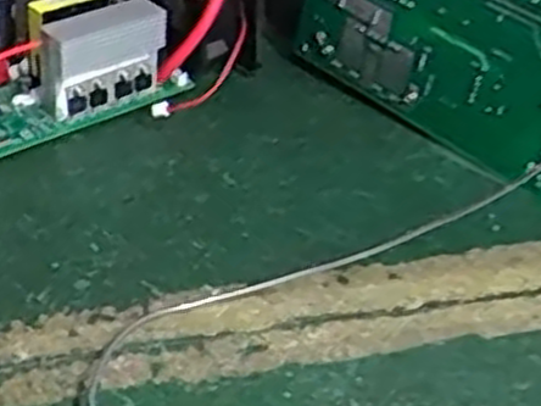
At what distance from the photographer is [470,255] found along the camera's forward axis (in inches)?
17.60

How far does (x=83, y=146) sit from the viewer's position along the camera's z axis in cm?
49.6

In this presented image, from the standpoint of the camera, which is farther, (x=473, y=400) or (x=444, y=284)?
(x=444, y=284)

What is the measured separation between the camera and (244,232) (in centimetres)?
45.1

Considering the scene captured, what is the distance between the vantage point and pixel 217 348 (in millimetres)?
384

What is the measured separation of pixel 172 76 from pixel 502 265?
0.21 metres

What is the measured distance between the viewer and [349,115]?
1.798 ft

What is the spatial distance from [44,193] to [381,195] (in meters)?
0.17

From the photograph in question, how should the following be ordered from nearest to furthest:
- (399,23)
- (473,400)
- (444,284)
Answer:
(473,400)
(444,284)
(399,23)

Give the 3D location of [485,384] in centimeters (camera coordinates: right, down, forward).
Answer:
(8.0, 6.9, 38.1)

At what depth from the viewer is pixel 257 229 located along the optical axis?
1.486ft

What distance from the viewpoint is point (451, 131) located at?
516mm

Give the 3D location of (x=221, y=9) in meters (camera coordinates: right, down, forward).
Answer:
(-0.027, -0.107, 0.529)

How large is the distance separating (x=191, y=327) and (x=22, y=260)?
3.33 inches

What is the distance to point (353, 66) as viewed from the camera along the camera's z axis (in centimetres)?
54.9

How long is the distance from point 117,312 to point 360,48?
226 millimetres

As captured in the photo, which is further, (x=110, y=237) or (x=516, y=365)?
(x=110, y=237)

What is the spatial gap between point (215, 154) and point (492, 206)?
13.9 centimetres

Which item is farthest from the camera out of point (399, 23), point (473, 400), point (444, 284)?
point (399, 23)

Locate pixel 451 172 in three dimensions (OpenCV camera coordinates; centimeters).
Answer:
(9.0, -1.6, 50.1)

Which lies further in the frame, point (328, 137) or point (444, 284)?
point (328, 137)

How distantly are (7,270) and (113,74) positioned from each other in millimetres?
145

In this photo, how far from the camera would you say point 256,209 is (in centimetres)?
46.5
